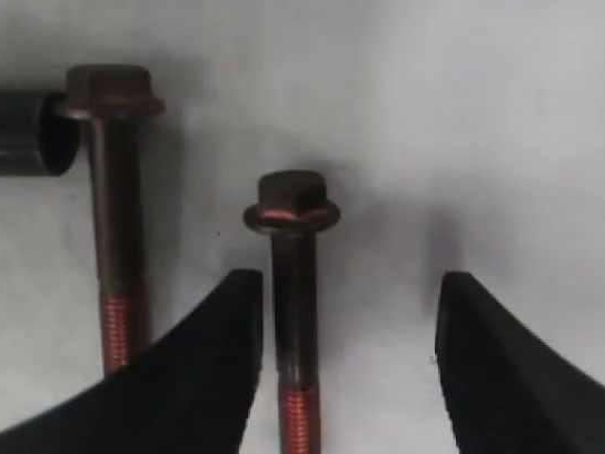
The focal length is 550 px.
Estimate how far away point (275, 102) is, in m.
0.125
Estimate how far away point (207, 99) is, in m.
0.124
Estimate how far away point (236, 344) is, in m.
0.097
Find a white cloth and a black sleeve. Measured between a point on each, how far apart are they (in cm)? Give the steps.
White cloth: at (523, 87), depth ≈ 12.9 cm
Black sleeve: at (21, 132), depth ≈ 10.9 cm
Offset across the image ≈ 10.6 cm
Depth offset = 12.9 - 10.9 = 2.0 cm
Distance = √(offset across the image² + depth offset²) = √(10.6² + 2.0²) = 10.8 cm
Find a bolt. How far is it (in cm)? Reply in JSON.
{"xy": [291, 276], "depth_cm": 11.6}
